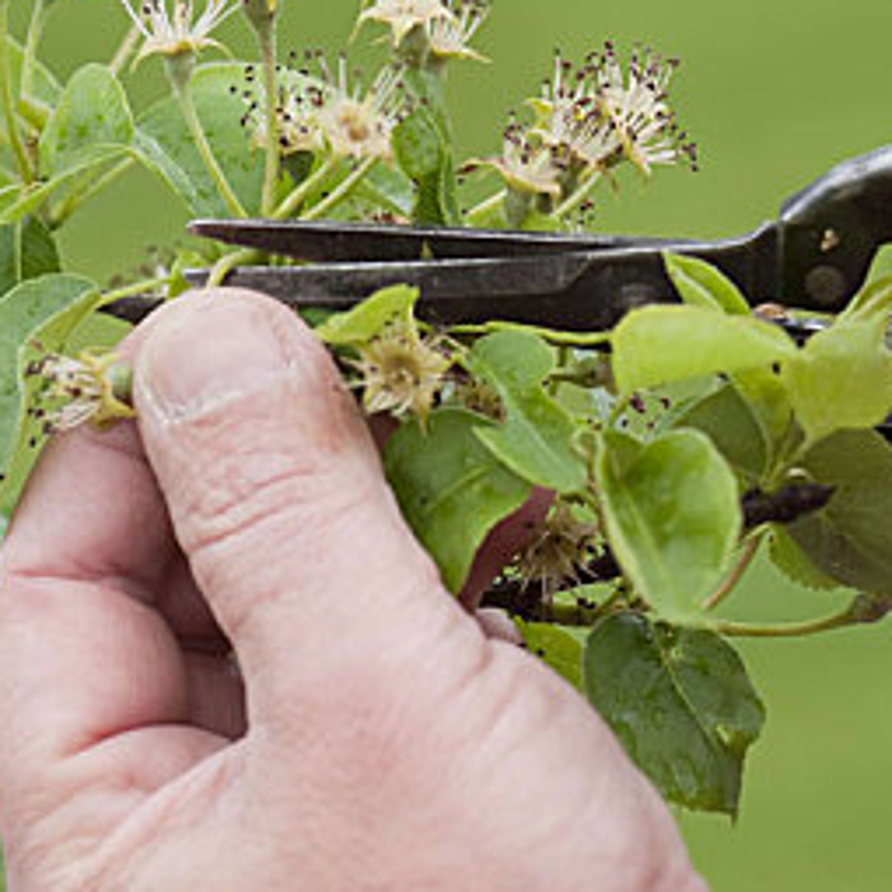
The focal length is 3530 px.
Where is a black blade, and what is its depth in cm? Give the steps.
Pixel: (519, 285)
Edge pixels: (190, 278), (771, 271)
Span in pixels = √((771 − 190)² + (278 − 271)²) = 581 px
Actual span ≈ 8.0 cm
Depth = focal length × actual span / span in pixels = 3530 × 8.0 / 581 = 48.6 cm
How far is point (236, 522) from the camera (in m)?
0.454
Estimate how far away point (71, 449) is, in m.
0.483
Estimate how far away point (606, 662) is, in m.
0.483
